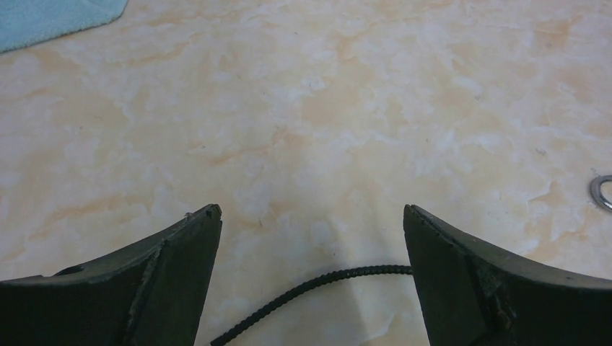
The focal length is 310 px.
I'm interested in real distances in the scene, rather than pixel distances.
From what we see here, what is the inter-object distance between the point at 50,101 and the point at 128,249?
10.02 inches

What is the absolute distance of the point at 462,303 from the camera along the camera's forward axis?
9.1cm

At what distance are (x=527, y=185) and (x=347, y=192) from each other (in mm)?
126

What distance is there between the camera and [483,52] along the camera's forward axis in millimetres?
279

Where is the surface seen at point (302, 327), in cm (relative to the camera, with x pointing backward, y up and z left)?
(-17.8, -8.9, 0.5)

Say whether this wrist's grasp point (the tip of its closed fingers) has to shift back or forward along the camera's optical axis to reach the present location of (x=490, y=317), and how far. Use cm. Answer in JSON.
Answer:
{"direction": "back", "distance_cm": 7.2}

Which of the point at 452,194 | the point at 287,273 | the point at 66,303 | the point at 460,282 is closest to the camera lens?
the point at 66,303

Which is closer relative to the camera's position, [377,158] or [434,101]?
[377,158]

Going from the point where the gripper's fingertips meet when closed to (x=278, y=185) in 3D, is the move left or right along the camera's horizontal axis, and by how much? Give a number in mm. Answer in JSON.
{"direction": "left", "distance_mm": 23}

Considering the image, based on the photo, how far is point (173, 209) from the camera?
0.214 meters

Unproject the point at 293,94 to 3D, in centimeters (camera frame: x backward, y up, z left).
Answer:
(-26.0, 6.6, 1.5)

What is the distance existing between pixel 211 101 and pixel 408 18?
0.206 metres

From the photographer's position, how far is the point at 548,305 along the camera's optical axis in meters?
0.058

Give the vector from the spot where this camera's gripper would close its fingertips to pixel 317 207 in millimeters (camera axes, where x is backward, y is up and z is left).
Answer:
(-63, -4, -5)

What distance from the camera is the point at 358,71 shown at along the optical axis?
0.271 m

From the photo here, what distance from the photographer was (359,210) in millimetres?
210

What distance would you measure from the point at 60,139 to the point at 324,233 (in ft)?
0.726

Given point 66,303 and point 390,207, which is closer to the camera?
point 66,303

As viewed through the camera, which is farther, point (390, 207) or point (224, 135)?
point (224, 135)

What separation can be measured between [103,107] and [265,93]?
0.136m

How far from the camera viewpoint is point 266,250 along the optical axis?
7.83 inches

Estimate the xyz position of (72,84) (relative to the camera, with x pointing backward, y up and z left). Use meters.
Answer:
(-0.272, 0.078, 0.210)

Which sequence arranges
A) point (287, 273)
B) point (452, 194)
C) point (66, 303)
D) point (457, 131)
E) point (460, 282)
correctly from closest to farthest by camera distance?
point (66, 303), point (460, 282), point (287, 273), point (452, 194), point (457, 131)

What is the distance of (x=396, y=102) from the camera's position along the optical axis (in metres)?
0.254

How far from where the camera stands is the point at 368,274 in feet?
0.619

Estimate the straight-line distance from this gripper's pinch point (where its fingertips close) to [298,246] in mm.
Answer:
58

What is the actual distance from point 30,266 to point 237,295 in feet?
0.447
